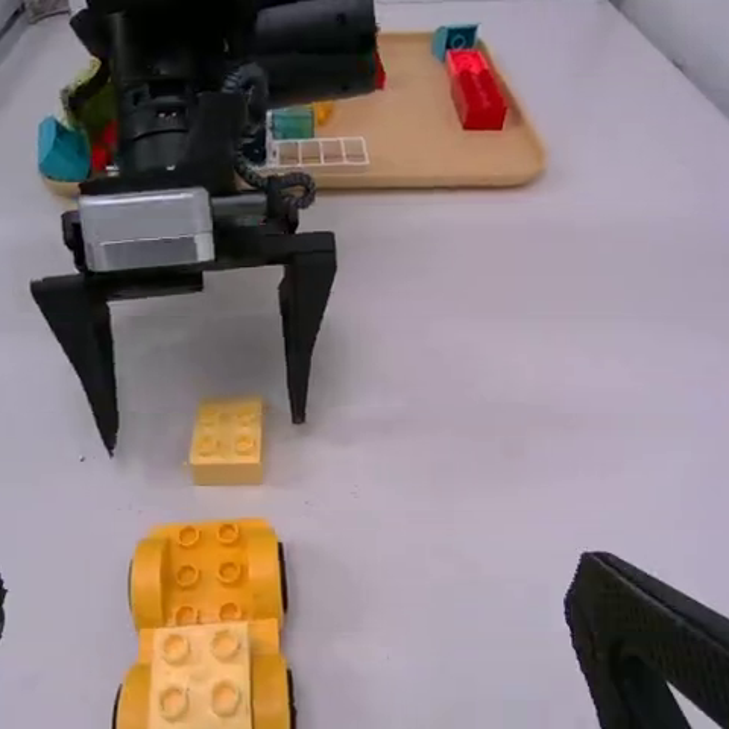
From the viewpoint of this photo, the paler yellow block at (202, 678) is 188 millimeters away.
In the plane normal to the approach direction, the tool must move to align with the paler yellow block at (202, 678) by 27 millimeters left and 97 millimeters down.
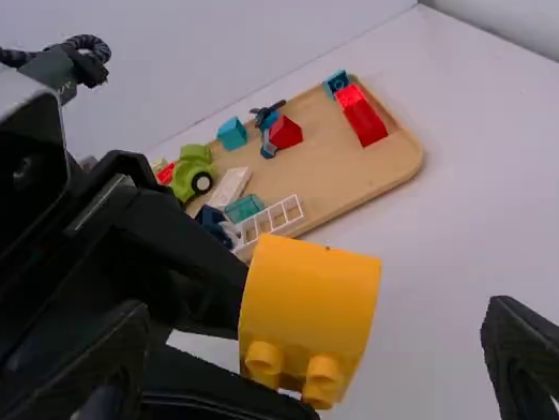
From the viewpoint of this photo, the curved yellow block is 100 millimeters away.
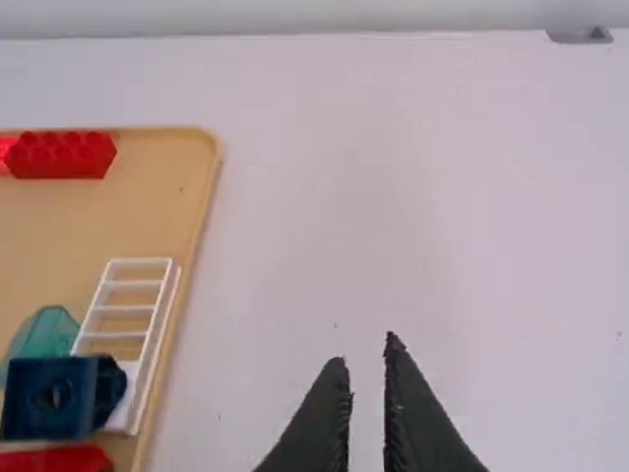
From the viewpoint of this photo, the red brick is 333 millimeters away.
